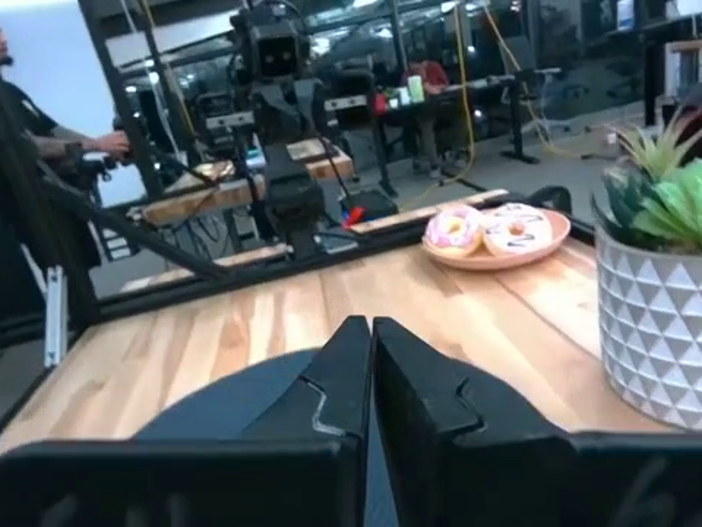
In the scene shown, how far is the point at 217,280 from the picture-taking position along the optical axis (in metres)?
0.75

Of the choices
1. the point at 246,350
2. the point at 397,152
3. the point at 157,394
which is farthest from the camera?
the point at 397,152

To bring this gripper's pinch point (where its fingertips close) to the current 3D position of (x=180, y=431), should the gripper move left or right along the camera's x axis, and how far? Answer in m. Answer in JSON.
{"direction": "left", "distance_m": 0.164}

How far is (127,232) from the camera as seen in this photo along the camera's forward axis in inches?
27.92

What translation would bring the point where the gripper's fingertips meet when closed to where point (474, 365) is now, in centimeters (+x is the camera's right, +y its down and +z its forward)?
(10.7, 7.5, 33.2)

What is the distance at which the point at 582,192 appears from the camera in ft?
10.76

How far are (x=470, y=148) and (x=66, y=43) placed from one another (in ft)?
11.69

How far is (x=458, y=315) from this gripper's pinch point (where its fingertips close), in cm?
43.8

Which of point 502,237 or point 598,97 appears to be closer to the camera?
point 502,237

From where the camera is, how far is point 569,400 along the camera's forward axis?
375mm

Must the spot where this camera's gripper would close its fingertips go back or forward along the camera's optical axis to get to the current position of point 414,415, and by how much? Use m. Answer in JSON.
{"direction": "back", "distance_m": 0.037}

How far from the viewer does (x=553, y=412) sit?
1.205 feet

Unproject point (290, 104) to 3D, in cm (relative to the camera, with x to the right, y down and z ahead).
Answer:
(-6.2, -16.1, 48.0)

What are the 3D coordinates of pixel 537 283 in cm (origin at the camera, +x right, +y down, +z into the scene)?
(21.7, 2.3, 56.3)

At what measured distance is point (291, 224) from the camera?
73.9 cm

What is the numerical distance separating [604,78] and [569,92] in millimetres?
312

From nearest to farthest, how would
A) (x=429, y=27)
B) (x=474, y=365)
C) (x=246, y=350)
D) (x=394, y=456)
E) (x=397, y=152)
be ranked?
(x=394, y=456) < (x=474, y=365) < (x=246, y=350) < (x=429, y=27) < (x=397, y=152)

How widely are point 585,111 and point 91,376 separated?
4.92m

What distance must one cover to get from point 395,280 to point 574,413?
1.067 feet

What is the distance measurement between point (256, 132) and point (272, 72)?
78 mm

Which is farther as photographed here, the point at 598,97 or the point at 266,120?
the point at 598,97

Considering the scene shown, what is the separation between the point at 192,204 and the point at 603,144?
3.87 metres

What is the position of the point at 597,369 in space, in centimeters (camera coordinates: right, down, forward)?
(20.5, 8.8, 40.2)

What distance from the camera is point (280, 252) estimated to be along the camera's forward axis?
2.765ft

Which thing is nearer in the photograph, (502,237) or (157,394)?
(157,394)

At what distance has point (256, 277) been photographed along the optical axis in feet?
2.46

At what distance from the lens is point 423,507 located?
2.76 inches
